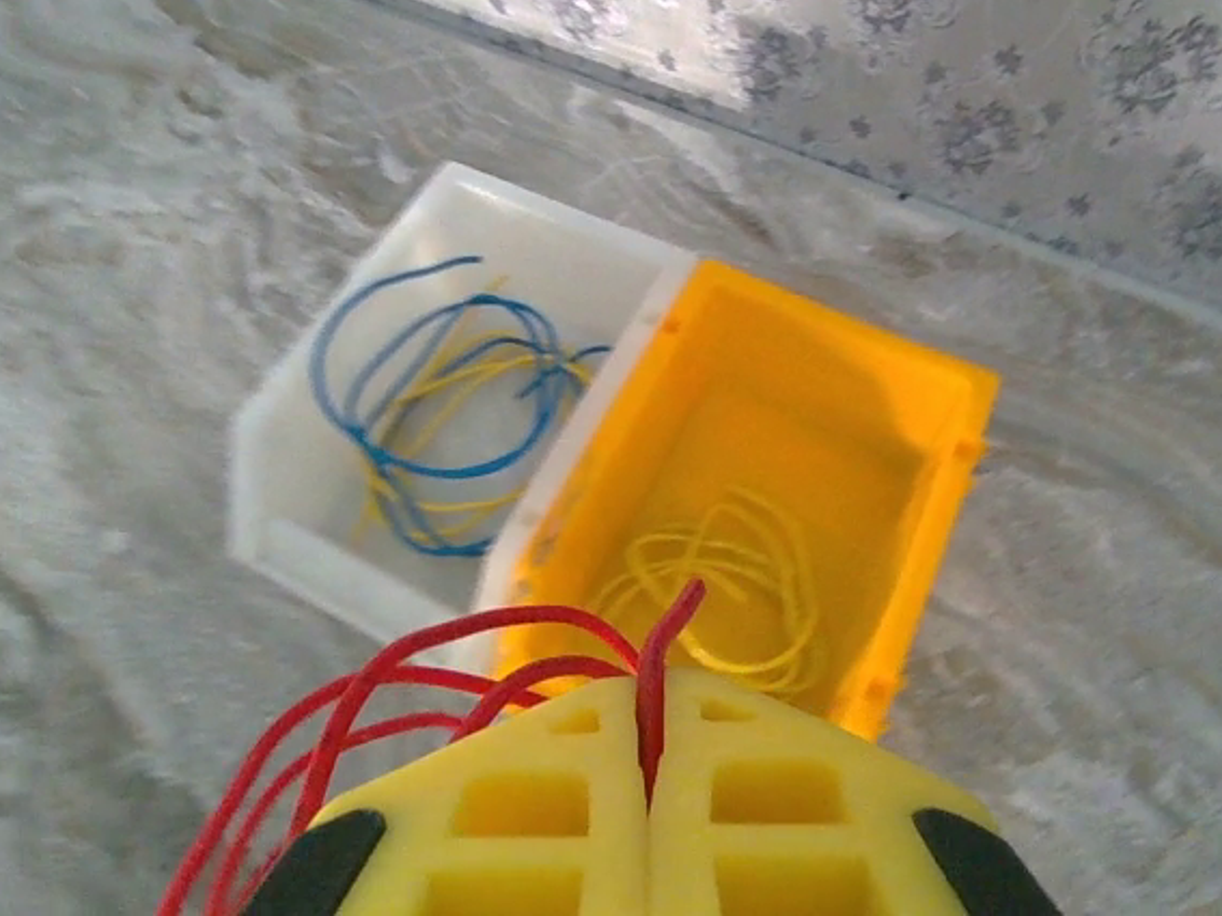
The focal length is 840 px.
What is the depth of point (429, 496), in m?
0.35
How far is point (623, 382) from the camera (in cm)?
30.6
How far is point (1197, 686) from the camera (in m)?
0.32
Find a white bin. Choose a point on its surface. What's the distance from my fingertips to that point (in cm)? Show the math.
Where the fingertips would meet: pixel (648, 718), depth ≈ 9.3 cm
White bin: pixel (292, 507), depth ≈ 33.4 cm
Ahead = object depth - fingertip depth = 33.4 - 9.3 = 24.1 cm
Right of the fingertips ≈ -13.9 cm
Down from the fingertips ≈ 0.8 cm
Total distance = √(ahead² + right² + down²) = √(24.1² + (-13.9)² + 0.8²) = 27.8 cm
